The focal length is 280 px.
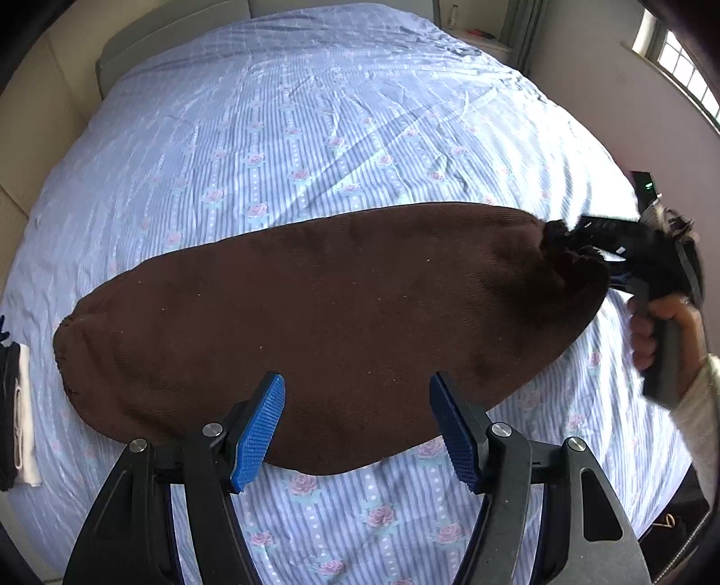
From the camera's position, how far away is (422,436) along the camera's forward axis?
18.2 centimetres

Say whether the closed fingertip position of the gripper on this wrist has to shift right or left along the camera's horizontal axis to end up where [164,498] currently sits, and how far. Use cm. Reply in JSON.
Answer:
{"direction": "left", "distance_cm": 5.8}

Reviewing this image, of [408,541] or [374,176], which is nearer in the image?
[408,541]

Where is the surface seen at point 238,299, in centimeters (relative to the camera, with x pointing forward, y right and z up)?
(20.4, -9.4, 0.5)

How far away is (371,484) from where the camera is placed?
0.179 meters

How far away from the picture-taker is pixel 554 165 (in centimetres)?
31.4

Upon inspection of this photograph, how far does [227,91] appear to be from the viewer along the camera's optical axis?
382mm

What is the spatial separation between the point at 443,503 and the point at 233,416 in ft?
0.608

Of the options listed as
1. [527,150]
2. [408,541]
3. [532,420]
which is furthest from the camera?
[527,150]

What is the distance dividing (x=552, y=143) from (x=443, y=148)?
0.256 metres

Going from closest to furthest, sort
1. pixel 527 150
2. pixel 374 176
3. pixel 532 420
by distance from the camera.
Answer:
pixel 532 420
pixel 374 176
pixel 527 150

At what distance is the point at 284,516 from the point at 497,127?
560mm

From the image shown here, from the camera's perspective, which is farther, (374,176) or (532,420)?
(374,176)

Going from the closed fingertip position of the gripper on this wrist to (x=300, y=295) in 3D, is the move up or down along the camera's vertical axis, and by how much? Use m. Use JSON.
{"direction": "up", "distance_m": 0.043}

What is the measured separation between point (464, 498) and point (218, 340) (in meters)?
0.230

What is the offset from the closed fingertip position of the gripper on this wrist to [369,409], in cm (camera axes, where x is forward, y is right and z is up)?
(5.0, 0.7, -3.5)

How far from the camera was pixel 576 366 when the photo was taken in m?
0.209

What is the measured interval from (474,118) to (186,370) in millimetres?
502

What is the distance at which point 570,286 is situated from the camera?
0.697 feet

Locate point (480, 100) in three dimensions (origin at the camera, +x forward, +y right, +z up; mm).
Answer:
(382, 231, 390)

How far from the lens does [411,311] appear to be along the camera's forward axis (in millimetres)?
207

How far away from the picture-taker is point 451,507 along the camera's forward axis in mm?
171

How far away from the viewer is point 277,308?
7.99 inches

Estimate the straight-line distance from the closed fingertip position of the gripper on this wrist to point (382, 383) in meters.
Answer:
0.062

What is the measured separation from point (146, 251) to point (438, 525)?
1.286 feet

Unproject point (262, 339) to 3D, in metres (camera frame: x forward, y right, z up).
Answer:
(0.195, -0.071, -0.024)

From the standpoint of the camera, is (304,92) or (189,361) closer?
(189,361)
